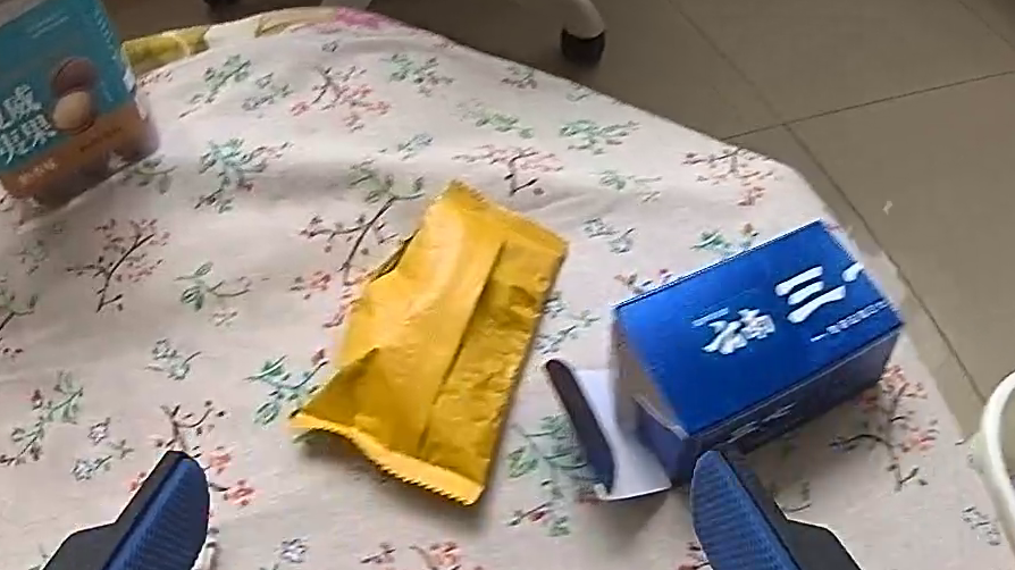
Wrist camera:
Which half of the photo could you skip when looking for the blue box located at <757, 341>, right or left?
=> left
If someone looks at this photo as it is, which side, right or left, should they search for the blue box located at <757, 341>?
=> right
